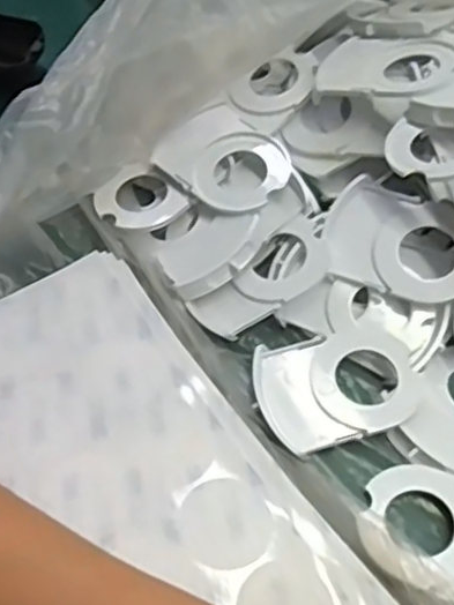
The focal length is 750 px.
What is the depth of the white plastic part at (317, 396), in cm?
36.3
